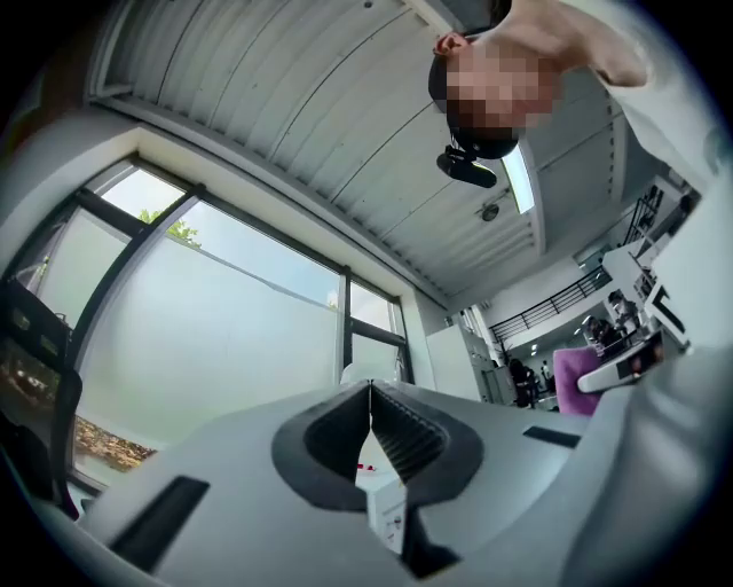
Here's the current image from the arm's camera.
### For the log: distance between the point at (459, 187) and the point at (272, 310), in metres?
about 2.138 metres

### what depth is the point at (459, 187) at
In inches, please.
about 59.8 inches

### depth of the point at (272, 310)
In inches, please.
about 47.6 inches

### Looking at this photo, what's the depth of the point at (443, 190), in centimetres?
about 156.1 centimetres

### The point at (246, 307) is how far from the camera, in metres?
about 1.080 metres

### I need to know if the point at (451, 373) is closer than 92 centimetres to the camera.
no

